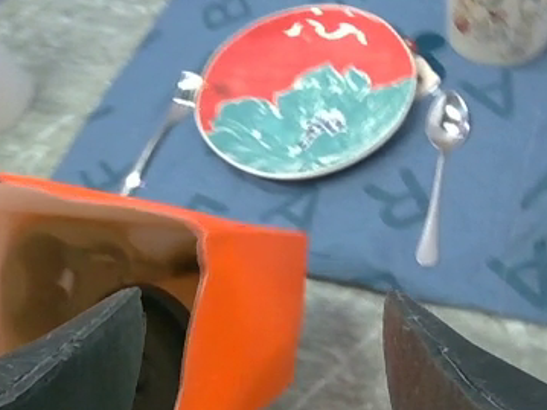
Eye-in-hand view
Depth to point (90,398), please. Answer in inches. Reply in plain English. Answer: I'd say 4.3 inches.
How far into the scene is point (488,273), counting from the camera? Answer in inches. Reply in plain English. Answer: That's 18.5 inches.
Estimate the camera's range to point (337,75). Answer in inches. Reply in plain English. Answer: Its depth is about 23.8 inches.
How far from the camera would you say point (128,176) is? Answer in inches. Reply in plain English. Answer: 24.0 inches, roughly.
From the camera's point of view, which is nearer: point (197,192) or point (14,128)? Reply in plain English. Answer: Point (197,192), I think.
